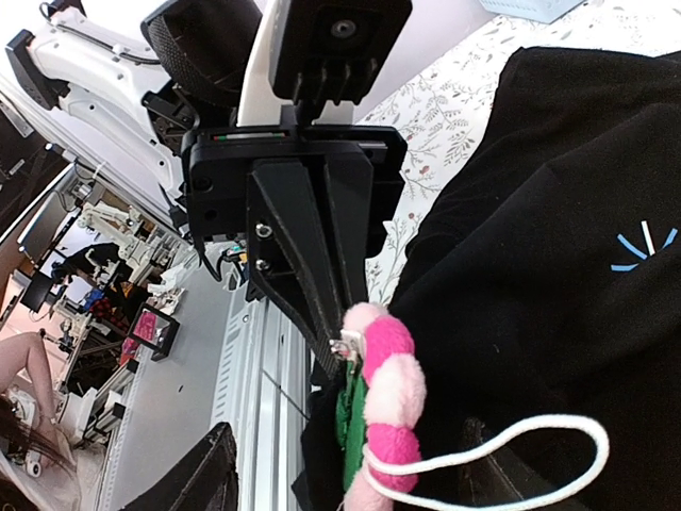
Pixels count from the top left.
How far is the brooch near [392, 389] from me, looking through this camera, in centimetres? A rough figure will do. about 8cm
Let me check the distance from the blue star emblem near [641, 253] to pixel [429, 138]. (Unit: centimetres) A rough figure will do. about 27cm
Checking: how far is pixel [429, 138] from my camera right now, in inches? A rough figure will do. about 15in
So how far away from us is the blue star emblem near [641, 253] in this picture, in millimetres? about 144mm
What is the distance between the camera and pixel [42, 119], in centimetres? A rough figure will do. about 52cm
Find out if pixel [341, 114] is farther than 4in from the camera yes
